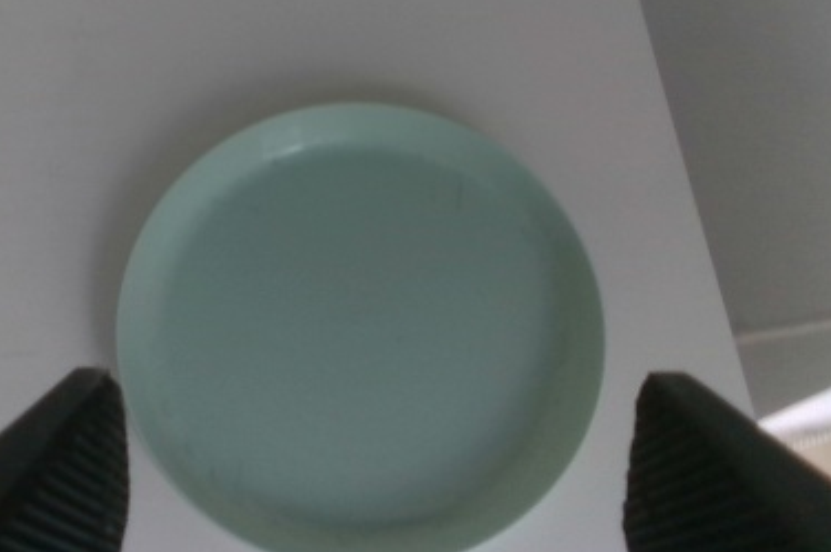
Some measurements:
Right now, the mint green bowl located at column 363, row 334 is 281 mm from the gripper tips.
